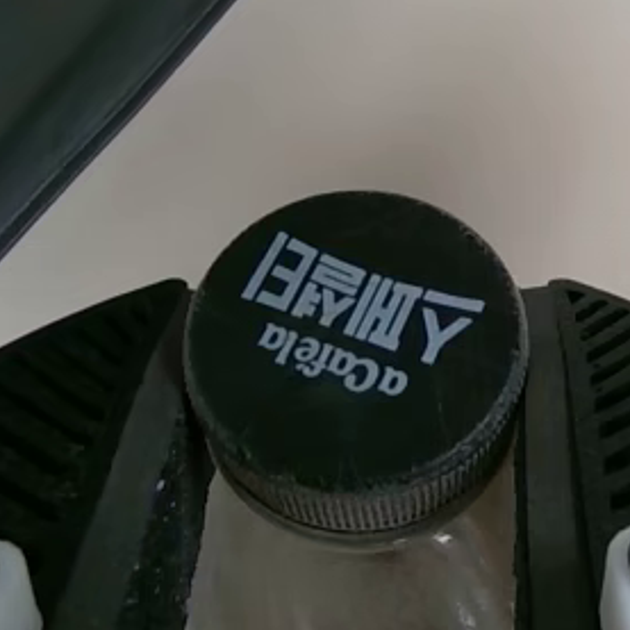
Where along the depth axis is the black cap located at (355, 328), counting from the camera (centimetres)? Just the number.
10.3
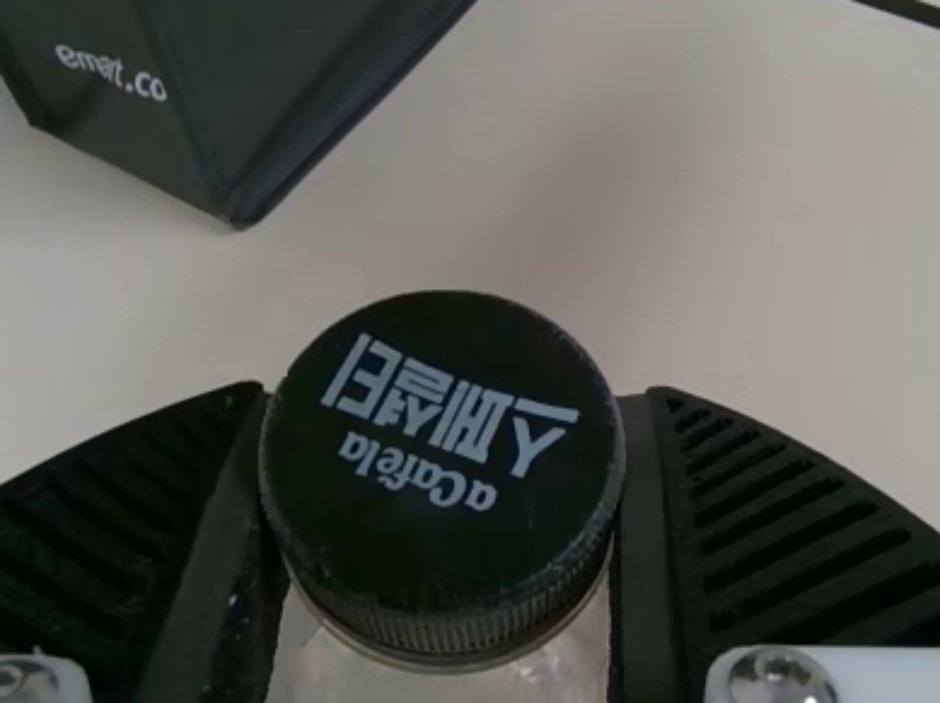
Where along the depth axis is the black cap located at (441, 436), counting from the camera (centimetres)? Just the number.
10.3
